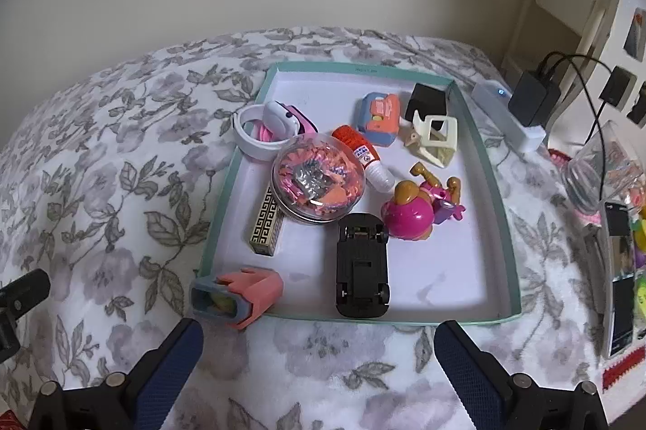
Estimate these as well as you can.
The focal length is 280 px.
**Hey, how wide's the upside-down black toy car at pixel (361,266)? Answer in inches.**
That'd be about 1.3 in.

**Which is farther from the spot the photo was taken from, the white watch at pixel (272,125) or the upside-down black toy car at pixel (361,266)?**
I think the white watch.

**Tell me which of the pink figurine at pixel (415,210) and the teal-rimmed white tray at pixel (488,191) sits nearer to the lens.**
The pink figurine sits closer.

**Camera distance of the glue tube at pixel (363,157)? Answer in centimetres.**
Estimated at 22.6 cm.

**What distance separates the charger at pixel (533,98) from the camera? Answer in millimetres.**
About 211 mm from the camera.

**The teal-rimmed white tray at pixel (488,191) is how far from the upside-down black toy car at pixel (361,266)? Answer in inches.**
That's roughly 5.7 in.

